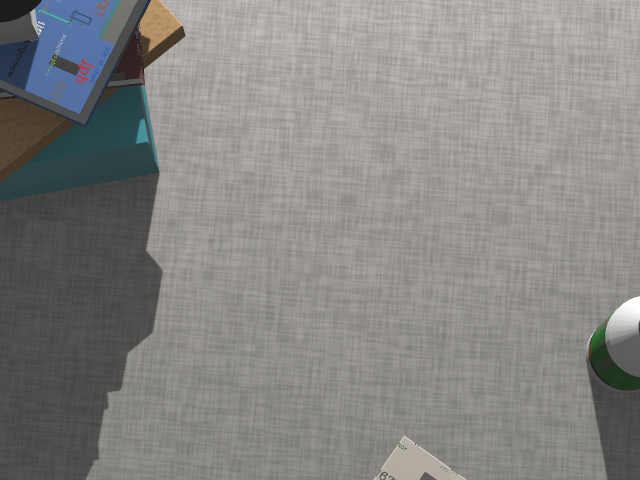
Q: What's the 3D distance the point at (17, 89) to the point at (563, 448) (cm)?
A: 52.4 cm
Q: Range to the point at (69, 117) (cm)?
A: 118.1 cm
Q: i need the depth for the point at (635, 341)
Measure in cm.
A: 114.9 cm
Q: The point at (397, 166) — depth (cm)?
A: 131.2 cm
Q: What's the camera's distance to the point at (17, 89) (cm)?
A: 116.8 cm
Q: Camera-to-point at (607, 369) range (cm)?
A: 121.5 cm
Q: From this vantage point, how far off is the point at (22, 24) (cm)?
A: 113.0 cm
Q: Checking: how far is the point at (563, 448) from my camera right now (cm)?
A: 125.8 cm
